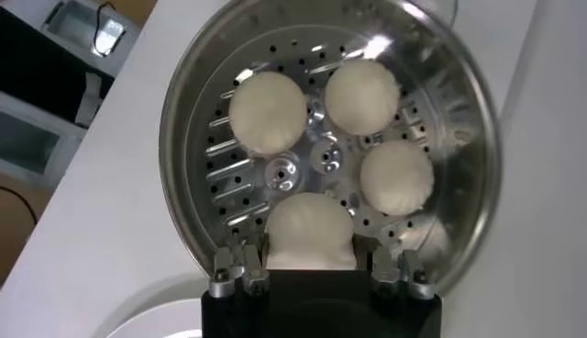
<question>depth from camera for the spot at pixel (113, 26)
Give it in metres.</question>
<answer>0.922 m</answer>
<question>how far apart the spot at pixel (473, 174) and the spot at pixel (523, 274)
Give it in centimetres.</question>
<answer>32.2 cm</answer>
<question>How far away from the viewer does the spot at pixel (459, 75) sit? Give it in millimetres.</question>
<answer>288 mm</answer>
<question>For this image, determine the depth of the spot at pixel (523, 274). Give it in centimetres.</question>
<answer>49.0 cm</answer>
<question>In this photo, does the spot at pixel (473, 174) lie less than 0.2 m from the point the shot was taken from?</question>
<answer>no</answer>
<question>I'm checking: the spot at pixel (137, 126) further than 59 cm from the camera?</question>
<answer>no</answer>
